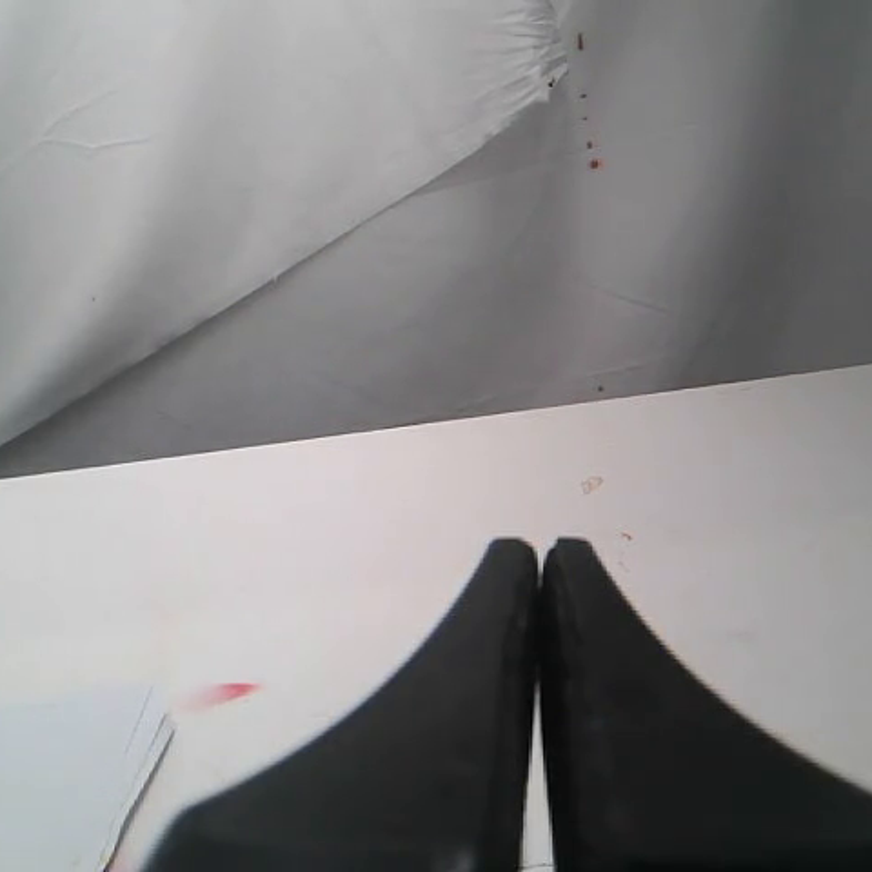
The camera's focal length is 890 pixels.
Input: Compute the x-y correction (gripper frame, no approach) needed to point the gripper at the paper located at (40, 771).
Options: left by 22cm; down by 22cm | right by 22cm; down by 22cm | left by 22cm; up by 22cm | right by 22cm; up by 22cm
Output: left by 22cm; down by 22cm
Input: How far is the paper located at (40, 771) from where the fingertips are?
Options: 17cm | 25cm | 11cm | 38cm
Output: 38cm
